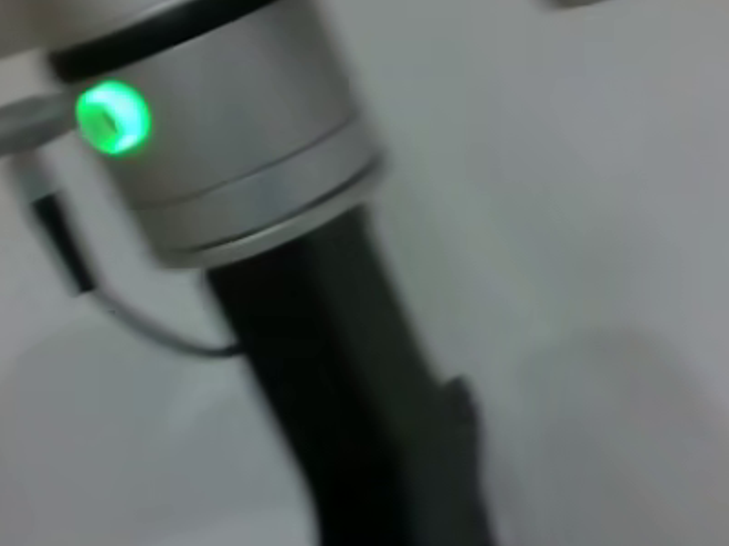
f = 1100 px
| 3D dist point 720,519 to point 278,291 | 22.4 centimeters. |
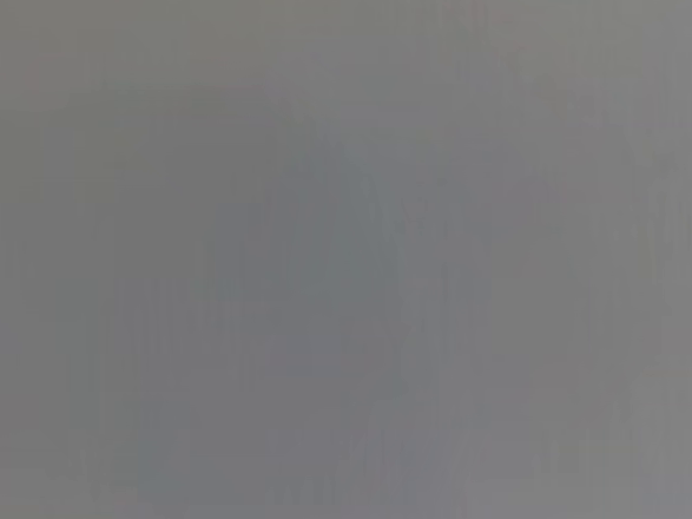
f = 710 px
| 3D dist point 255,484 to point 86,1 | 26.4 centimeters. |
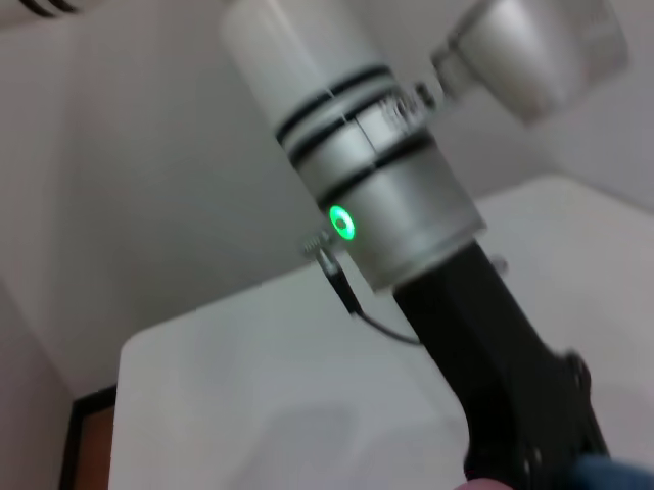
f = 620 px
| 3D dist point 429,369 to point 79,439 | 172.0 centimeters. |
